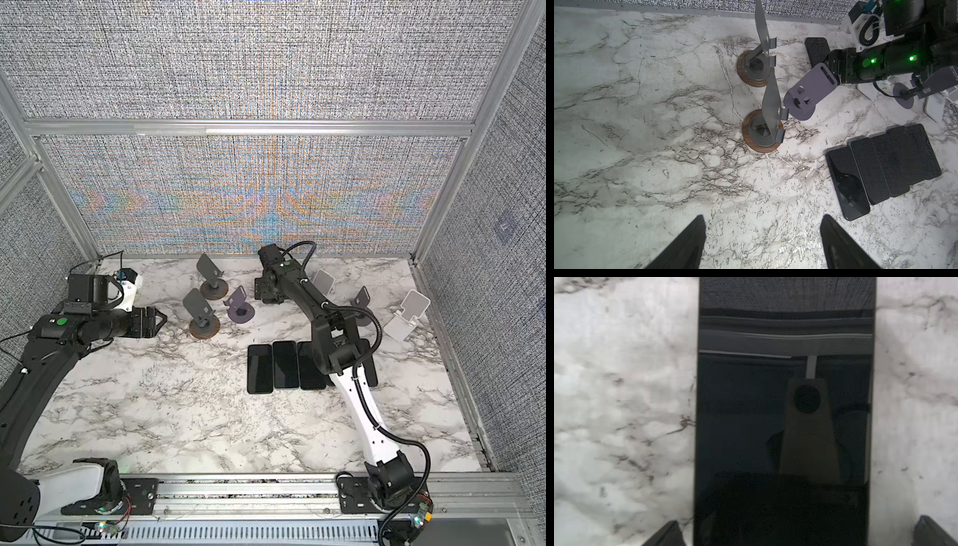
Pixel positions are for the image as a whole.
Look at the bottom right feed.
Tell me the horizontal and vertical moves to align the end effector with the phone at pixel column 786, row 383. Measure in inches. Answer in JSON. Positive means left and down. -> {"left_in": 0, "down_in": -2}
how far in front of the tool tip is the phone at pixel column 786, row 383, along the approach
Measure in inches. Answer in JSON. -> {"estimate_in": 1}
